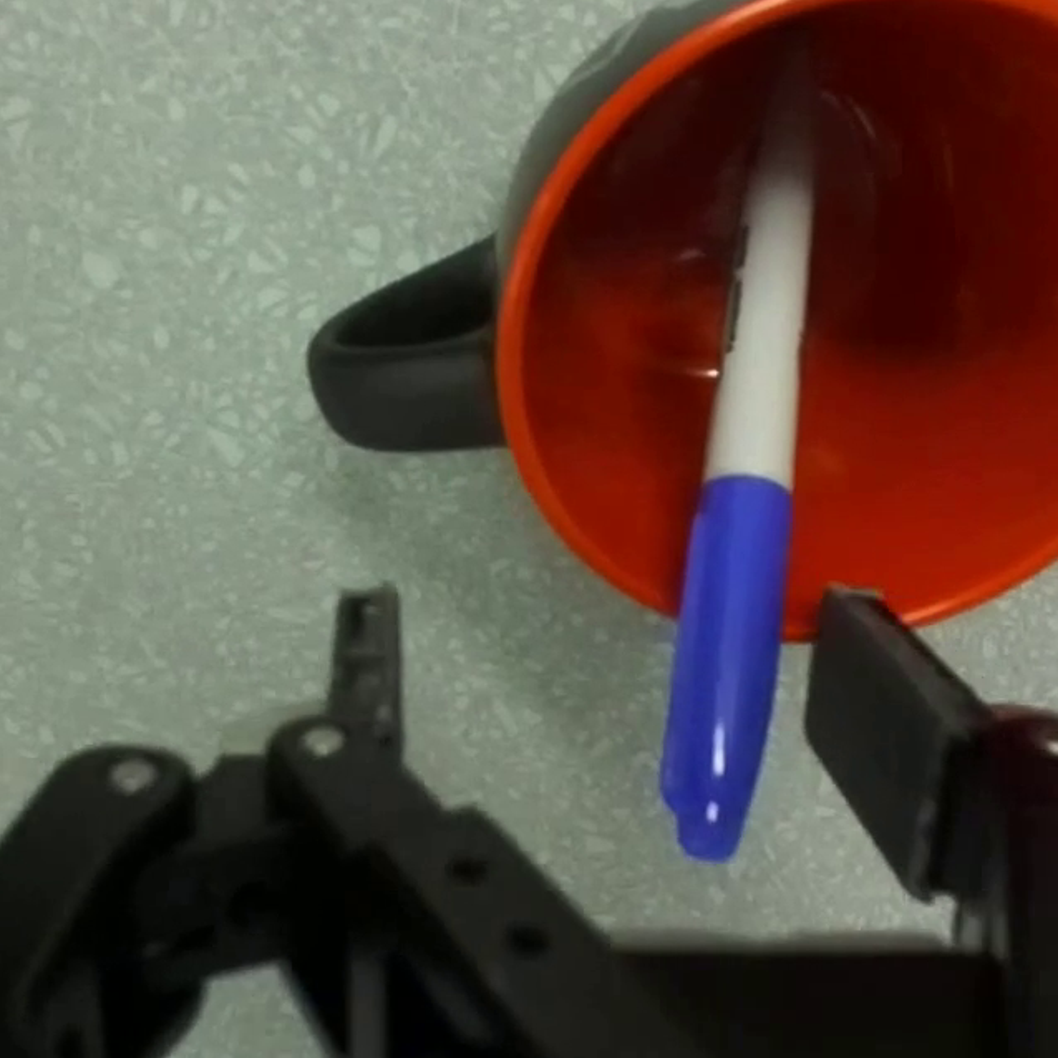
In reality, the marker is 1.2cm wide.
